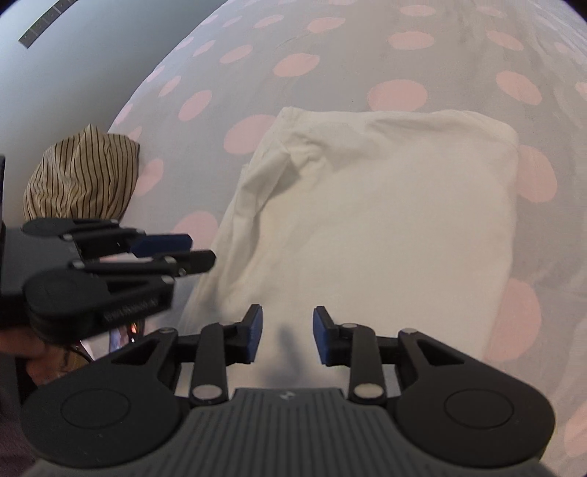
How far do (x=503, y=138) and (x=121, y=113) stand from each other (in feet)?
2.745

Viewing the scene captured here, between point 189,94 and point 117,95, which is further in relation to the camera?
point 117,95

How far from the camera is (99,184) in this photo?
35.8 cm

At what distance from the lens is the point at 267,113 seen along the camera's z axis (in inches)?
12.94

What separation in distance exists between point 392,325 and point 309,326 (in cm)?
6.7

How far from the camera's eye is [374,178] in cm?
23.2

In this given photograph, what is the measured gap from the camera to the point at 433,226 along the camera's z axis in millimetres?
203

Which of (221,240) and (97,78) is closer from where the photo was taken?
(221,240)

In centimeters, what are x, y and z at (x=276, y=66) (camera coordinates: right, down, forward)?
(-2.2, -28.8, 37.0)

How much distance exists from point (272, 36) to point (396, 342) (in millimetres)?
570

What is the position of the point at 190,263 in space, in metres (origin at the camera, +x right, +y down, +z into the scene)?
(-0.074, 0.011, 0.198)

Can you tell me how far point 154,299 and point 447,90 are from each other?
0.357 metres

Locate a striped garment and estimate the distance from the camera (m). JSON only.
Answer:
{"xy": [80, 172], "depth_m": 0.340}

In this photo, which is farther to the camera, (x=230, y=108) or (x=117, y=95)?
(x=117, y=95)

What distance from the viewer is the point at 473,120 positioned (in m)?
0.208

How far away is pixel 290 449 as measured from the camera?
4.1 centimetres

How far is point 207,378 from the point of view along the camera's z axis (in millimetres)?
62

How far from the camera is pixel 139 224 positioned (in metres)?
0.362
